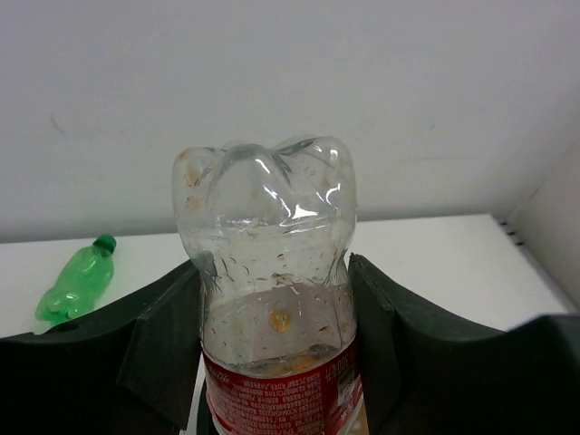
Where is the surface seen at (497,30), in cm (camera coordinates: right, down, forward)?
(29.7, -27.2, 51.0)

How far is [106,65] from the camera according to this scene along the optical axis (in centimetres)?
41.8

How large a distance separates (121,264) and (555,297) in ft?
2.561

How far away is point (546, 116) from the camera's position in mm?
665

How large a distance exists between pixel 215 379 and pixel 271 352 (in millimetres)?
21

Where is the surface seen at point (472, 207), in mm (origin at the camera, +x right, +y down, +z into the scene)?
(426, -26, 840)

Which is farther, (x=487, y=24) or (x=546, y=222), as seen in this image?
(x=546, y=222)

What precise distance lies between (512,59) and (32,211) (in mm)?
788

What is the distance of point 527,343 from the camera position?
0.128 ft

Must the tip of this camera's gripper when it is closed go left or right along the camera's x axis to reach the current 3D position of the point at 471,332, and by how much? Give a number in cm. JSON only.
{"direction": "right", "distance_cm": 4.1}

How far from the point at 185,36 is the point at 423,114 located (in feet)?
1.294

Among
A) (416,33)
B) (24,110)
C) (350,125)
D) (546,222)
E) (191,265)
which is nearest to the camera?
(191,265)

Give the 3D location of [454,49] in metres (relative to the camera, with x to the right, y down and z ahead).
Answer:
(0.237, -0.249, 0.519)

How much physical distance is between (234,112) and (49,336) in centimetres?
47.9

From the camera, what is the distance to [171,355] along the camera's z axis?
0.095m

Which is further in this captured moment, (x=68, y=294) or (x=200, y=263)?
(x=68, y=294)

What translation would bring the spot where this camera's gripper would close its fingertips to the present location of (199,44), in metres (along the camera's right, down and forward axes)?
(-0.107, -0.229, 0.279)

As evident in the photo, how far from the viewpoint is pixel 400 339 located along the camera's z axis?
0.240ft

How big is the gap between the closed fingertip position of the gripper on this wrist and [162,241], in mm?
500

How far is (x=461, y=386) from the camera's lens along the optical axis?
53mm

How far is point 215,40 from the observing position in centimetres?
42.8

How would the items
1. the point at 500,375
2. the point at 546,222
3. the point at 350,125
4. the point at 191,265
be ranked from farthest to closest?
the point at 546,222 → the point at 350,125 → the point at 191,265 → the point at 500,375

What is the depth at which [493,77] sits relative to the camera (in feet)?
1.872

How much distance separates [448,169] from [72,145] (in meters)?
0.660

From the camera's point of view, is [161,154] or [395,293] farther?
[161,154]

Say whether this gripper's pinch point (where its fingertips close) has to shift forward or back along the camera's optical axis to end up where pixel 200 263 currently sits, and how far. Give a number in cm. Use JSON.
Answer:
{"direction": "back", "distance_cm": 1.8}

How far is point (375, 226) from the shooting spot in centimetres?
71.9
